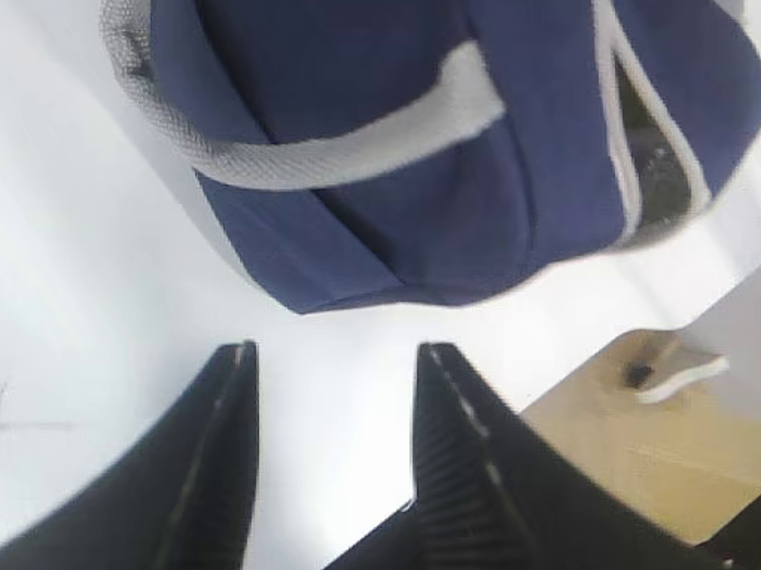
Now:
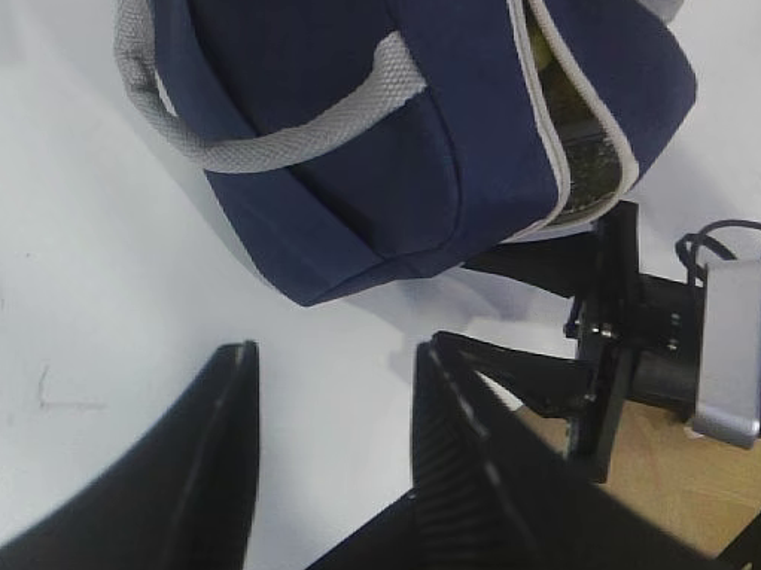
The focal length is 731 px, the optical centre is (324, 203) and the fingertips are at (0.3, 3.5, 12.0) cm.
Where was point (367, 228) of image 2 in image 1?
[389, 250]
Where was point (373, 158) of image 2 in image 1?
[420, 182]
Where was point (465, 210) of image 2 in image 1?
[535, 255]
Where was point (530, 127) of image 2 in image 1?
[605, 152]
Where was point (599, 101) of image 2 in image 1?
[670, 120]
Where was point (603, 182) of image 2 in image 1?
[658, 204]
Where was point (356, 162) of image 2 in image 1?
[397, 184]
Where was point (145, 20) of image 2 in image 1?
out of view
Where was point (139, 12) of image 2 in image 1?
out of view
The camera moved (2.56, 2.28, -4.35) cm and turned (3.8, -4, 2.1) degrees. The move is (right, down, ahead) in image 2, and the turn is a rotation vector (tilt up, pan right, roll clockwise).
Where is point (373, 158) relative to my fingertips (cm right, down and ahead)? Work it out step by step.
Same point in image 1: (420, 182)
Lens distortion: small
Without the rotation = (420, 182) rotated by (-3.8, 4, -2.1) degrees = (473, 226)
Shift in x = 473 − 373 = 100 px
Pixels from centre = 473 − 324 = 149 px
Depth = (focal length × move right − pixels from centre × move ahead) ÷ shift = (731 × 2.56 − 149 × (-4.35)) ÷ 100 = (1871.36 − (-648.15)) ÷ 100 = 2519.51 ÷ 100 = 25.2 cm
Right of the camera = (x − centre x) × depth ÷ focal length = (373 − 324) × 25.2 ÷ 731 = 1.7 cm
Down from the camera = (y − centre y) × depth ÷ focal length = (158 − 203) × 25.2 ÷ 731 = -1.6 cm
From the fingertips = (right, down, depth) − fingertips = (1.7, -1.6, 25.2) − (0.3, 3.5, 12.0) = (1.4, -5.1, 13.2) cm
Between the fingers? no
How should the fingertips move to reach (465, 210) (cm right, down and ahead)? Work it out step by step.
Same point in image 1: (535, 255)
Lens distortion: small
Without the rotation = (535, 255) rotated by (-3.8, 4, -2.1) degrees = (596, 297)
Shift in x = 596 − 465 = 131 px
Pixels from centre = 596 − 324 = 272 px
Depth = (focal length × move right − pixels from centre × move ahead) ÷ shift = (731 × 2.56 − 272 × (-4.35)) ÷ 131 = (1871.36 − (-1183.2)) ÷ 131 = 3054.56 ÷ 131 = 23.3 cm
Right of the camera = (x − centre x) × depth ÷ focal length = (465 − 324) × 23.3 ÷ 731 = 4.5 cm
Down from the camera = (y − centre y) × depth ÷ focal length = (210 − 203) × 23.3 ÷ 731 = 0.2 cm
From the fingertips = (right, down, depth) − fingertips = (4.5, 0.2, 23.3) − (0.3, 3.5, 12.0) = (4.2, -3.3, 11.3) cm
Between the fingers? no
